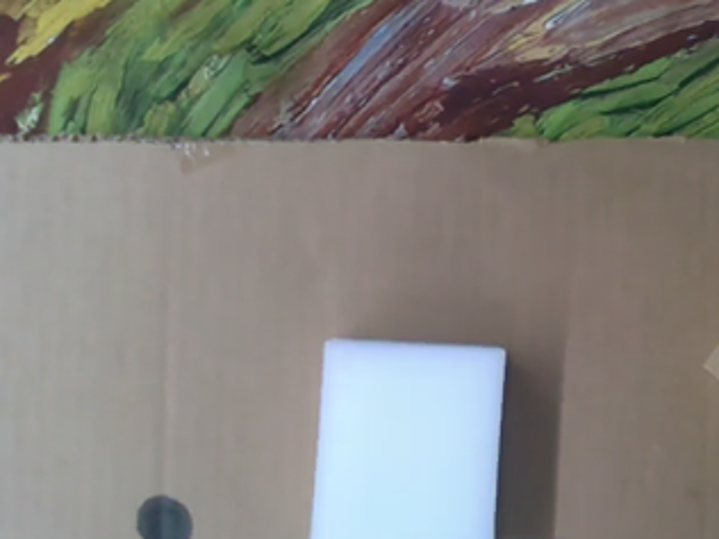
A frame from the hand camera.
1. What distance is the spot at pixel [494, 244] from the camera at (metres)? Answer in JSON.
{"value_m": 0.419}
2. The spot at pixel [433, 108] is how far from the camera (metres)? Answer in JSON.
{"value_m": 0.428}
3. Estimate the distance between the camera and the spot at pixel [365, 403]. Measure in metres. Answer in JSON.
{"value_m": 0.387}
